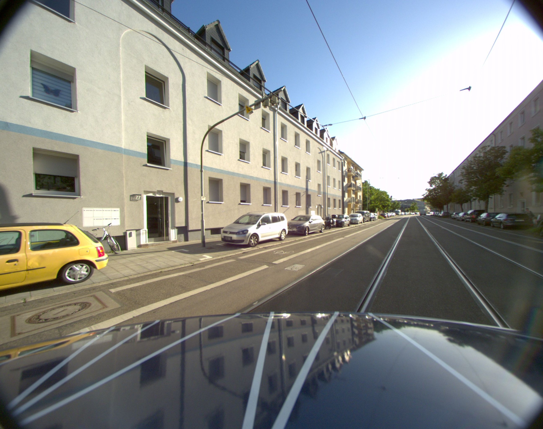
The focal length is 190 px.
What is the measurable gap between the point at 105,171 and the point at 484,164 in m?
36.7

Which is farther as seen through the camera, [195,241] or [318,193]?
[318,193]

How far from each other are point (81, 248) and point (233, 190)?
8739mm

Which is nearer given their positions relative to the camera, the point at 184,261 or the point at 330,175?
the point at 184,261

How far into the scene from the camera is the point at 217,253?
822cm

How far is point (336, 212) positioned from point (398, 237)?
1692 centimetres

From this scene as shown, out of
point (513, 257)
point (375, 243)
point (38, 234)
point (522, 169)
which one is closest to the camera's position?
point (38, 234)

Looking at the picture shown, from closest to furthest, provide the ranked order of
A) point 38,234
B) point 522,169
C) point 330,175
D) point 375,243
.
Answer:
point 38,234 < point 375,243 < point 522,169 < point 330,175

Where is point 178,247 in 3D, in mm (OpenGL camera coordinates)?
(-4621, -1509, -9398)

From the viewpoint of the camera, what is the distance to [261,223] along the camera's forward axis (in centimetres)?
970

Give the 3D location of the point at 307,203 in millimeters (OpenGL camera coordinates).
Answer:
(4088, 1546, -22417)

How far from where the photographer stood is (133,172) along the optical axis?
821 centimetres

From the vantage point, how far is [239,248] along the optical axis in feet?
30.9

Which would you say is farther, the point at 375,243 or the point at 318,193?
the point at 318,193

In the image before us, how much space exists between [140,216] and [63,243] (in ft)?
12.3

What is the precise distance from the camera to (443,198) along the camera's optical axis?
50.6 m

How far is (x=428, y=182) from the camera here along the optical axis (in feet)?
210

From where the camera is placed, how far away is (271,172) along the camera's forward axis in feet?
52.7

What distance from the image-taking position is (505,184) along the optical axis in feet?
85.4

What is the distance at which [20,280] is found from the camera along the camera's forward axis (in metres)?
3.73

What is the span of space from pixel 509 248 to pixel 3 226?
61.5 ft

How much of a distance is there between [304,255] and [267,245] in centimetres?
296

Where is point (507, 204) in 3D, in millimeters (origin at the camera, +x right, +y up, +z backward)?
(31618, 1556, -25609)
